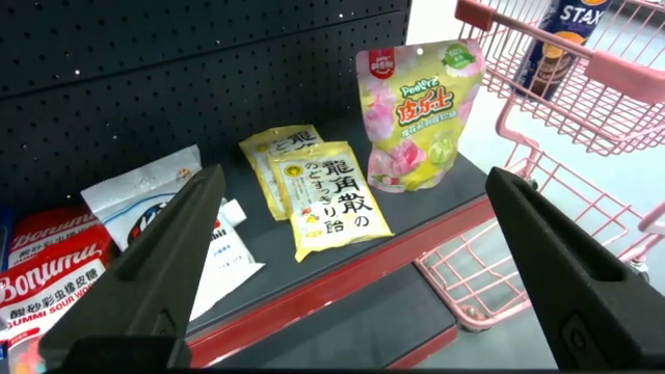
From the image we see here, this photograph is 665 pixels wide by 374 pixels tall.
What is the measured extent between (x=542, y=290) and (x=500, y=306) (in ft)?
2.990

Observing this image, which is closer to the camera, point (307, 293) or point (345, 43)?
point (307, 293)

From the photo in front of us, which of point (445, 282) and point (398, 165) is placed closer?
point (398, 165)

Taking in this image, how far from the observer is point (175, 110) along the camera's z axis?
0.509 meters

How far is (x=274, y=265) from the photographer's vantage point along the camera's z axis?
43.5cm

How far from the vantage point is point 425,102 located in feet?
1.475

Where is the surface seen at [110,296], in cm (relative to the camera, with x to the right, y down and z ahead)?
(-4.7, 2.2, 7.3)

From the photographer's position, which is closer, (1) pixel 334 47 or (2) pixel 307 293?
(2) pixel 307 293

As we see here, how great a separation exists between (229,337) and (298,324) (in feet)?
1.379

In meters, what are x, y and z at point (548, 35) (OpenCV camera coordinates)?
(0.270, -0.197, 0.419)

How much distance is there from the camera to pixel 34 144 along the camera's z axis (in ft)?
1.464

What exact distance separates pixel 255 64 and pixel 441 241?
1.286 feet

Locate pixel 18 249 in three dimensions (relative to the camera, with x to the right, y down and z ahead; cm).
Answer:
(-40.0, 7.1, 43.5)

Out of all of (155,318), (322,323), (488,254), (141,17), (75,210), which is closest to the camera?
(155,318)

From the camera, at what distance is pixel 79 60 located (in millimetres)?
413

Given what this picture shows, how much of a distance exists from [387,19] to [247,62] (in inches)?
9.94

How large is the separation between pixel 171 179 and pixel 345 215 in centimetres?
24.2

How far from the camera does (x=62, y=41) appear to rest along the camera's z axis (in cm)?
39.4

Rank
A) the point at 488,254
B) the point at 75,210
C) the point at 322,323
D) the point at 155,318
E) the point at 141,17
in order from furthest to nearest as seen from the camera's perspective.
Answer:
1. the point at 488,254
2. the point at 322,323
3. the point at 75,210
4. the point at 141,17
5. the point at 155,318

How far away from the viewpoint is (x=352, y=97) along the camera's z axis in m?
0.653

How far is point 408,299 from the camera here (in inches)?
32.79

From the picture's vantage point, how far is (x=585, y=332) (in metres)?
0.077

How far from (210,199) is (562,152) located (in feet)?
5.615
